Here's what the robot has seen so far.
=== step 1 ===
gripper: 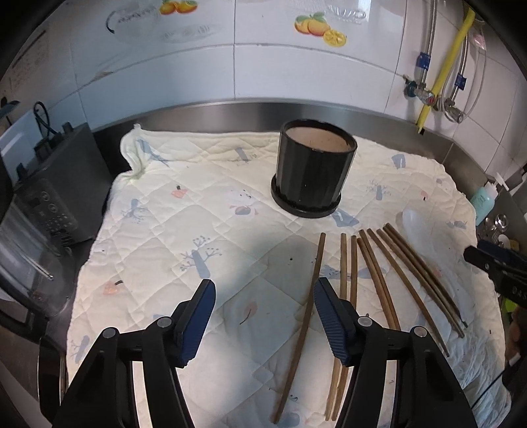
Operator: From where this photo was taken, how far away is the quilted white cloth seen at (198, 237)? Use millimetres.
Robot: Approx. 261 millimeters.
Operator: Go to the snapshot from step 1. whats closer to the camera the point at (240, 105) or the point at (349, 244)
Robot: The point at (349, 244).
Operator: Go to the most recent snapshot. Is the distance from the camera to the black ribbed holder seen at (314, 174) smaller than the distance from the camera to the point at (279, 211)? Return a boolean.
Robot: True
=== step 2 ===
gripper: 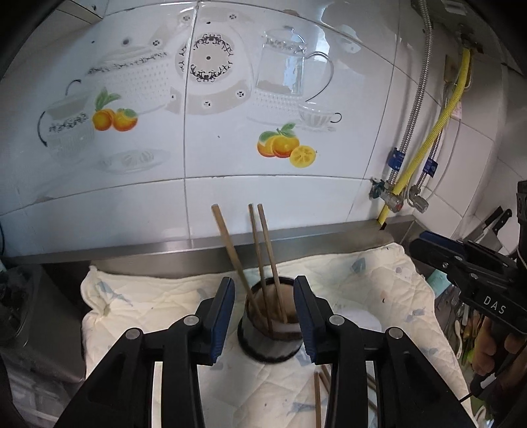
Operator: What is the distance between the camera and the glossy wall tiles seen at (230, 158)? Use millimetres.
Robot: Approx. 264 millimeters.
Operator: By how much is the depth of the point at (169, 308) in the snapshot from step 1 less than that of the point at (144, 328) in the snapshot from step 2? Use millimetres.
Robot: 82 millimeters.
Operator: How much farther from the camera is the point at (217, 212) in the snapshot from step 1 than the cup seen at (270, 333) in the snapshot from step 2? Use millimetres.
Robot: 63 millimeters.
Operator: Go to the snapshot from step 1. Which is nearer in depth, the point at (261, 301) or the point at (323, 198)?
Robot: The point at (261, 301).
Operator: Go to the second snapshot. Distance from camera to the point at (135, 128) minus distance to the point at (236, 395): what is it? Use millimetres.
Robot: Approx. -37 millimeters.
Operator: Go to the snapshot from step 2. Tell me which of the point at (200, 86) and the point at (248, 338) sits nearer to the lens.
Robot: The point at (200, 86).
